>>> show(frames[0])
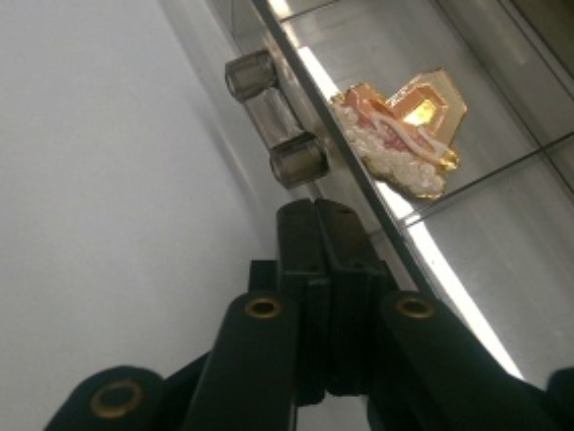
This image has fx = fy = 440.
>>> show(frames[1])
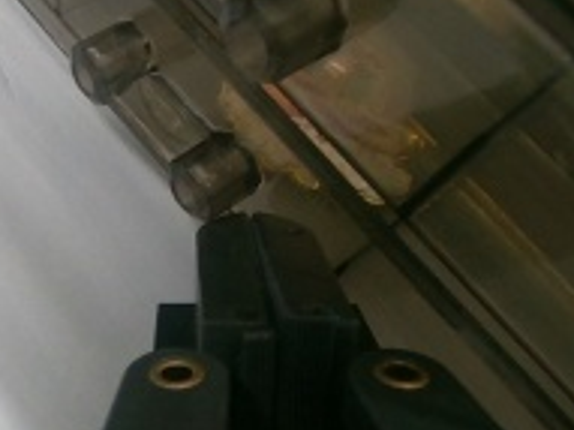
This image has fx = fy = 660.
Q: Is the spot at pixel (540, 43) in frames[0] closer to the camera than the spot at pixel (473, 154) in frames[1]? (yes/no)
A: no
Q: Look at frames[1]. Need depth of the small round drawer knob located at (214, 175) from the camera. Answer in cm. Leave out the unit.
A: 8.8
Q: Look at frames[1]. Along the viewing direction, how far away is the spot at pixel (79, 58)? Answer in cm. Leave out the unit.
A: 10.5
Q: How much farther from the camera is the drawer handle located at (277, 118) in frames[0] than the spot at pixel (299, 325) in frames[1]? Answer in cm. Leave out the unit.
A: 3.5
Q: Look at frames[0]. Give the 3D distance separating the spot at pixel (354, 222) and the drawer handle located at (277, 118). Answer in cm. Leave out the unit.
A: 3.5
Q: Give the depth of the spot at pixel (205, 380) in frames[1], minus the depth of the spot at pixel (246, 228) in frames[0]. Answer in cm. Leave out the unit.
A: -5.2
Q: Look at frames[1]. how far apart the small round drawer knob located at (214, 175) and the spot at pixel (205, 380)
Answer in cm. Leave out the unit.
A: 3.3
